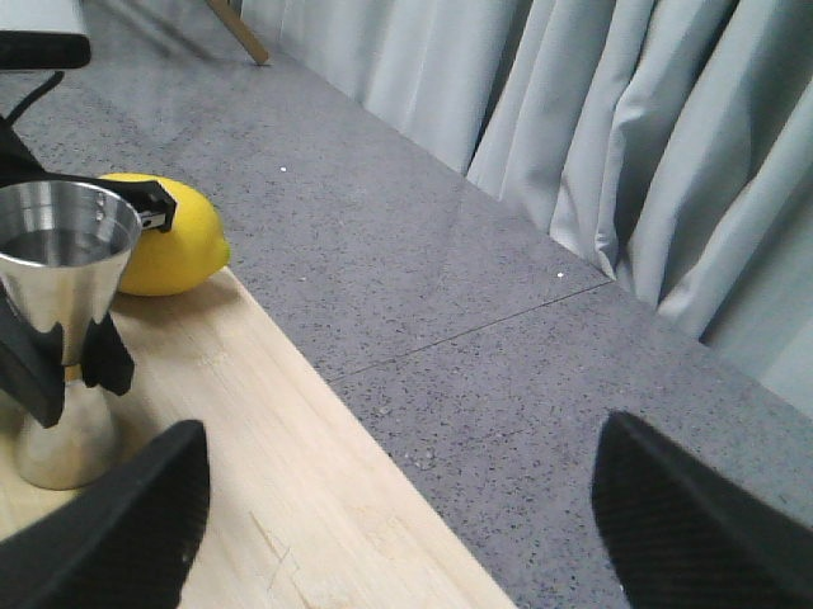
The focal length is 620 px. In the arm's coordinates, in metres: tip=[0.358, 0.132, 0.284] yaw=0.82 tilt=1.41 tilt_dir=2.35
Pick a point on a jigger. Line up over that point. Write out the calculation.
Jigger: at (69, 234)
Going straight down, the gripper lands: below the picture
Gap right in the picture ≈ -0.107 m
Gap up in the picture ≈ 0.105 m
Picture right, in the arm's axes = (cos(yaw), sin(yaw)) = (cos(0.82), sin(0.82)) = (0.682, 0.731)
Picture up, in the arm's axes = (-sin(yaw), cos(yaw)) = (-0.731, 0.682)
Move = gap right × picture right + gap up × picture up = -0.107 × (0.682, 0.731) + 0.105 × (-0.731, 0.682) = (-0.150, -0.007) m
New position = tip + move = (0.358, 0.132) + (-0.150, -0.007) = (0.208, 0.125) m
Distance to move = √((-0.150)² + (-0.007)²) = 0.150 m
Already lined up (within 0.02 m)? 0.150 ≥ 0.02, so no
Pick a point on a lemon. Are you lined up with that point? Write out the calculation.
Lemon: at (170, 263)
Going straight down, the gripper lands: below the picture
Gap right in the picture ≈ -0.102 m
Gap up in the picture ≈ 0.204 m
Picture right, in the arm's axes = (cos(yaw), sin(yaw)) = (cos(0.82), sin(0.82)) = (0.682, 0.731)
Picture up, in the arm's axes = (-sin(yaw), cos(yaw)) = (-0.731, 0.682)
Move = gap right × picture right + gap up × picture up = -0.102 × (0.682, 0.731) + 0.204 × (-0.731, 0.682) = (-0.219, 0.065) m
New position = tip + move = (0.358, 0.132) + (-0.219, 0.065) = (0.139, 0.197) m
Distance to move = √((-0.219)² + 0.065²) = 0.228 m
Lined up (within 0.02 m)? 0.228 ≥ 0.02, so no
